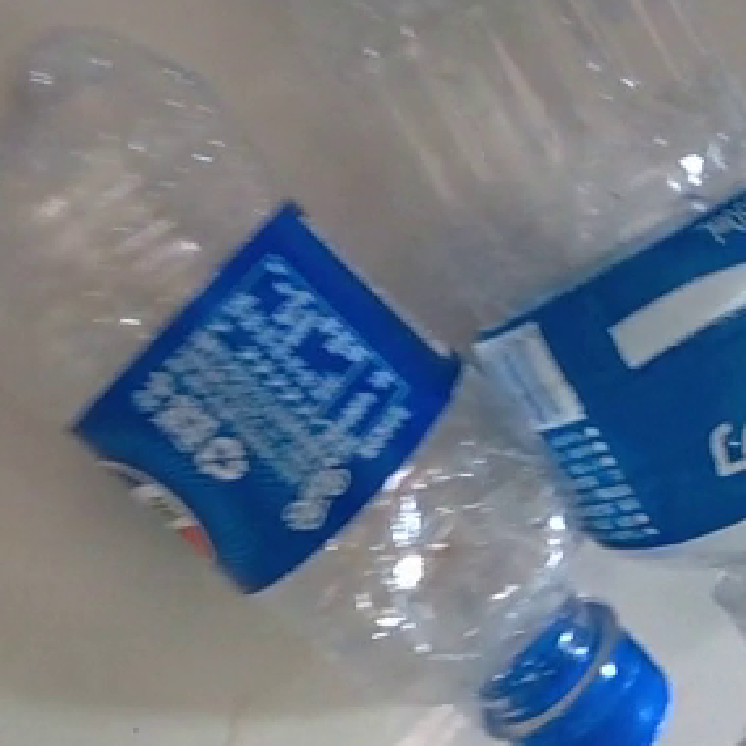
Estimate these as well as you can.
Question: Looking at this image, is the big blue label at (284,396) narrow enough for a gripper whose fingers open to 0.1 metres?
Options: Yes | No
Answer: Yes

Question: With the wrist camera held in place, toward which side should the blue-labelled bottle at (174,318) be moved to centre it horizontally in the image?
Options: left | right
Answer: right

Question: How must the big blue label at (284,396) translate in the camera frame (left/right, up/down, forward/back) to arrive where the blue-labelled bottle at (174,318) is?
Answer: left 0.016 metres, up 0.012 metres and back 0.002 metres

